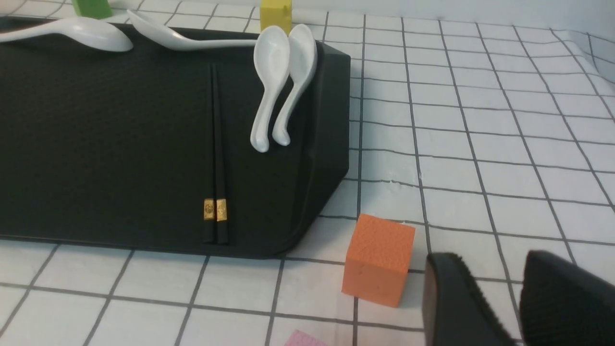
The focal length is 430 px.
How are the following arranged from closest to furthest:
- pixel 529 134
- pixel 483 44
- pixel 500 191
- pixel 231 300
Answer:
pixel 231 300 → pixel 500 191 → pixel 529 134 → pixel 483 44

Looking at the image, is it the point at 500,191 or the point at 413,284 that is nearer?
the point at 413,284

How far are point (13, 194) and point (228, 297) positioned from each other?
17.1 centimetres

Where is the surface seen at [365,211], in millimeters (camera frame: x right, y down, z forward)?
(39, 24, 295)

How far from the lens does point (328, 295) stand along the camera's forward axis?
0.814 feet

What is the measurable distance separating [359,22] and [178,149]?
286 mm

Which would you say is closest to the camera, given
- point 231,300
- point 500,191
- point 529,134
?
point 231,300

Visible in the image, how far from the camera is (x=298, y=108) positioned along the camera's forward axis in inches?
14.81

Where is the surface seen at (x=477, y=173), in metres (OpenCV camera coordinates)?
(0.127, -0.002, 0.326)

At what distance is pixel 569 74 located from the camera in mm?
438

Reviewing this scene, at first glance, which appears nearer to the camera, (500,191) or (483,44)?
(500,191)

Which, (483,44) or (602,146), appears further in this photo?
(483,44)

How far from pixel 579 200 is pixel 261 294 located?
9.17 inches

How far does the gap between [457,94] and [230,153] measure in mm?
218

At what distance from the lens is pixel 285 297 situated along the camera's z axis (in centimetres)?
24.6

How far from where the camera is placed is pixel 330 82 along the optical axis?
1.205 feet

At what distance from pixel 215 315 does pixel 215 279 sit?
0.073ft

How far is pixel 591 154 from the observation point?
13.69 inches

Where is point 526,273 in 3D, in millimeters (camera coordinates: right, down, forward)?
(60, 27, 120)

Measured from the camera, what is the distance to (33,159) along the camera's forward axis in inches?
12.61

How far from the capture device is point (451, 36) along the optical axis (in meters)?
0.490

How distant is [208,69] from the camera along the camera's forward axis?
16.45 inches

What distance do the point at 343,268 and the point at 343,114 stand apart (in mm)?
129
